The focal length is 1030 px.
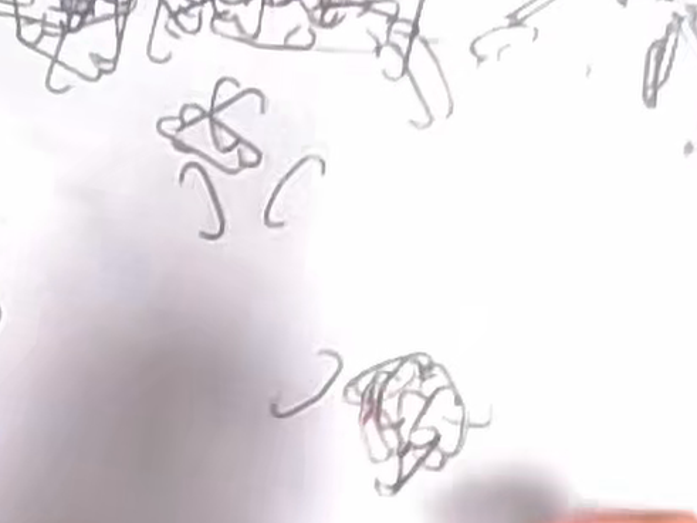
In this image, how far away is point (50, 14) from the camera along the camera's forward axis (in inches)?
17.44

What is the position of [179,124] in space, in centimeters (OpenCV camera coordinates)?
(-7.3, -5.9, 44.1)

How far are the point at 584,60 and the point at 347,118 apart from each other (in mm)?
107

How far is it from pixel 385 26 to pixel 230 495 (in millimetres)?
213

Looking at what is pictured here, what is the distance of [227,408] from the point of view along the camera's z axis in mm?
417

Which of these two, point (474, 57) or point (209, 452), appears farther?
point (474, 57)

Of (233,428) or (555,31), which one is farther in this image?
(555,31)

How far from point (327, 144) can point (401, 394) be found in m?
0.11

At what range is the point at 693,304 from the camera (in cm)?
45.5

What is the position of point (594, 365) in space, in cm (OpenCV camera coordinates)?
(10.1, 4.4, 44.5)

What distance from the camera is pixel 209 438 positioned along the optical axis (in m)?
0.41

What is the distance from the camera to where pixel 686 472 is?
1.475 feet

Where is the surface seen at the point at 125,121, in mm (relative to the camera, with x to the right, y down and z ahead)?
(-96, -60, 438)

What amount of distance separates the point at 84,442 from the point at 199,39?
0.18 m

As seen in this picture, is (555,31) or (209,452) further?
(555,31)

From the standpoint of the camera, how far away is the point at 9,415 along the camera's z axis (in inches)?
16.00

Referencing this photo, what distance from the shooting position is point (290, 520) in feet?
1.35

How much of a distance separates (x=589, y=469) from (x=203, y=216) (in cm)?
19.0

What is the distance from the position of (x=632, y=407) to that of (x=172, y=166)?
21.7 centimetres

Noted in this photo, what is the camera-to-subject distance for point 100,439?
407 millimetres

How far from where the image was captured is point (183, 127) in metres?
0.44
